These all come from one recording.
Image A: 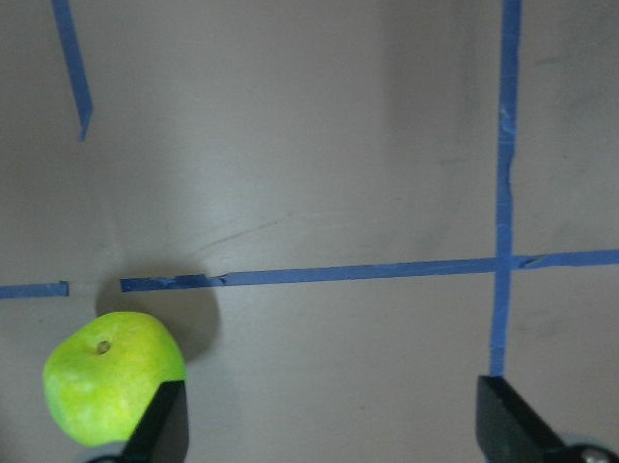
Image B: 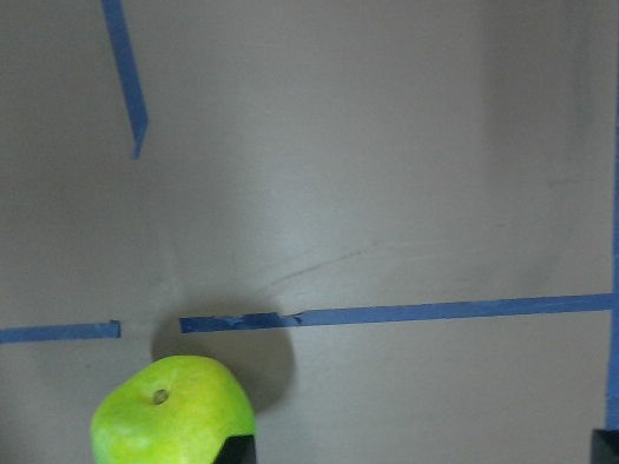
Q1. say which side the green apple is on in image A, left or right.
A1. Left

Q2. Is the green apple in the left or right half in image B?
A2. Left

